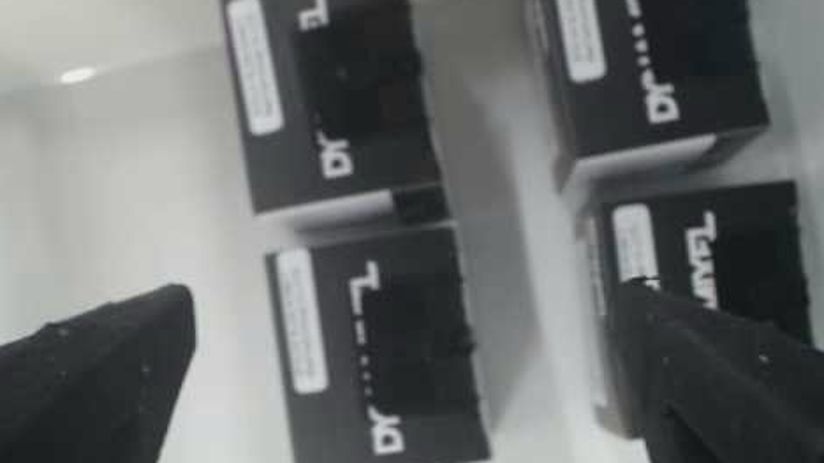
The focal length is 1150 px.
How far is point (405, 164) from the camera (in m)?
0.276
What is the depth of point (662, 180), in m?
0.313
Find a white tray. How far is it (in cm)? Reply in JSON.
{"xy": [29, 154], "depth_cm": 34.4}
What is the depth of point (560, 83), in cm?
28.1
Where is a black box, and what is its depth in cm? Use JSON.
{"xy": [326, 60], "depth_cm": 28.1}
